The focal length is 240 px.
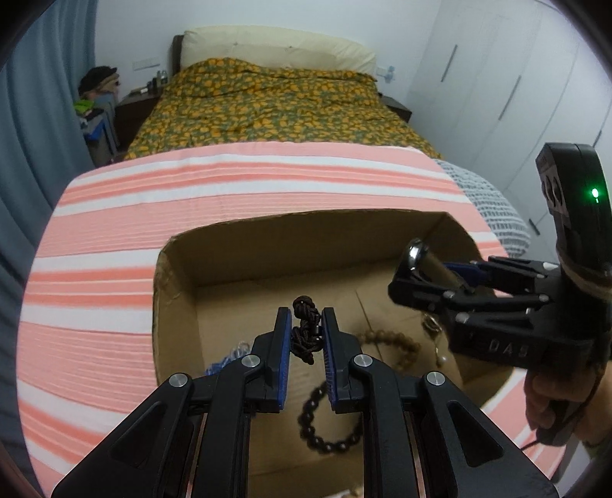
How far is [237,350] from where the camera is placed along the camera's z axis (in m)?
0.186

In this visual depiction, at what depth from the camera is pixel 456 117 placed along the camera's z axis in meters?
1.625

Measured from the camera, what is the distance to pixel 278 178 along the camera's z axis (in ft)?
1.169

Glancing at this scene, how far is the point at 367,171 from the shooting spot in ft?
1.375

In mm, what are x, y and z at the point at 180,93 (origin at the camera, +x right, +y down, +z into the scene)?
(-853, -1063, 1195)

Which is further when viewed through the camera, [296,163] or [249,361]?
[296,163]

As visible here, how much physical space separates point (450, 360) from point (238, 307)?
0.247 m

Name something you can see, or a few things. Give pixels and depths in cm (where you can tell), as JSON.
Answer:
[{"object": "open cardboard box", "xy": [175, 269], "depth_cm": 16.3}, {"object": "pink-striped worktop", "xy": [113, 230], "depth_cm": 24.4}, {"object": "dark bead bracelet", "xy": [329, 423]}, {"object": "dark braided cord bracelet", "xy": [305, 331]}]

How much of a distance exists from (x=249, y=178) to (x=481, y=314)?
338 mm

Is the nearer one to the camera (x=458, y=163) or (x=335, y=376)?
(x=335, y=376)

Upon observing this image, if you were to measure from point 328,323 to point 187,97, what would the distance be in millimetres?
1729

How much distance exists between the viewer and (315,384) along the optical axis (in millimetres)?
187

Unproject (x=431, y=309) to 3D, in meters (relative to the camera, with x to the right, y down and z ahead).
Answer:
(0.072, 0.035, 0.119)

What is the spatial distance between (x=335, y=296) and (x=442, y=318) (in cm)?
14.6

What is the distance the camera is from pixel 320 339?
0.110 metres

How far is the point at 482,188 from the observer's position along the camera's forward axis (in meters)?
0.785

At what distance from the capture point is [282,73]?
145.8 centimetres

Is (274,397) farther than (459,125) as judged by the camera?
No
